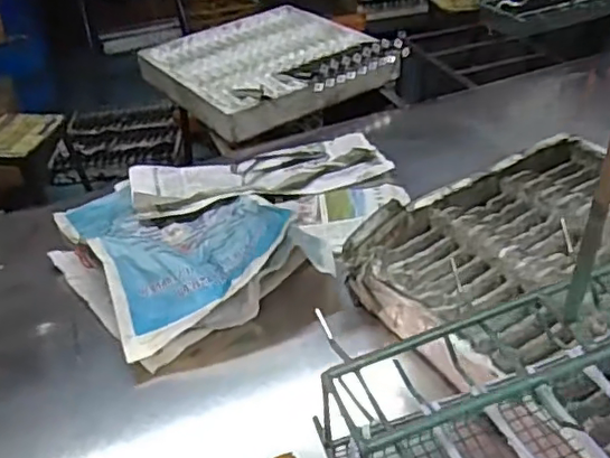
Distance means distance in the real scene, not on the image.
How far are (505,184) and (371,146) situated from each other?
1.073ft

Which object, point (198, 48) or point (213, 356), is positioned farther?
point (198, 48)

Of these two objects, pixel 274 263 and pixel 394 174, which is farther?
pixel 394 174

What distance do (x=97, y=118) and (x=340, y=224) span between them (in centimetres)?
192.4

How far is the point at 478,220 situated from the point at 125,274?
586 mm

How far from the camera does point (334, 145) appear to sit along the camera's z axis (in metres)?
1.409

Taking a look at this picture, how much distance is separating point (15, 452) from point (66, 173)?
5.744 ft

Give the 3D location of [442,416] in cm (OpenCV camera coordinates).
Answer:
(8.0, 10.9, 38.2)

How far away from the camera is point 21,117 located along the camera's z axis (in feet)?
6.235

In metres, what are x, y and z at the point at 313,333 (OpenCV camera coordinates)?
(0.013, 0.158, 0.984)

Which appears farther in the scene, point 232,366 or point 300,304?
point 300,304

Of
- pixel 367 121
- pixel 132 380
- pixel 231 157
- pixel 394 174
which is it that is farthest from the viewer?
pixel 367 121

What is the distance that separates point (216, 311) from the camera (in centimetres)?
102.5

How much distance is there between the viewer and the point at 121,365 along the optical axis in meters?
0.958

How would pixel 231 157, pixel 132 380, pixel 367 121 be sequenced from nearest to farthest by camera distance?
pixel 132 380 → pixel 231 157 → pixel 367 121

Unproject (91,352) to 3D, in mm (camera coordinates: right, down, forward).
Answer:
(-330, 190, 987)

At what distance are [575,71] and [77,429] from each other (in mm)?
1780

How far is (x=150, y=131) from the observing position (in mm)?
2572

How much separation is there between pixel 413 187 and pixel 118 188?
602mm

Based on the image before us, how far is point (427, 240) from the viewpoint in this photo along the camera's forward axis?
3.546 feet

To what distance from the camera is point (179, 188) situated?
129.1cm

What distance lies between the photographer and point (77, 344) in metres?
1.035

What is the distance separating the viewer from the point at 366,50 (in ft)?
5.176
